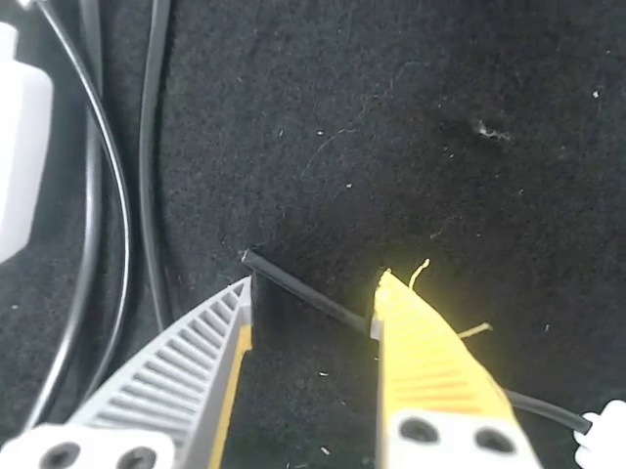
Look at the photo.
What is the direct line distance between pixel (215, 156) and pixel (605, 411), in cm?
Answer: 15.5 cm.
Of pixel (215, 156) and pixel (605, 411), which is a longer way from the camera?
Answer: Pixel (605, 411).
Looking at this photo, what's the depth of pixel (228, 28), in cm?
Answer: 12.6 cm.
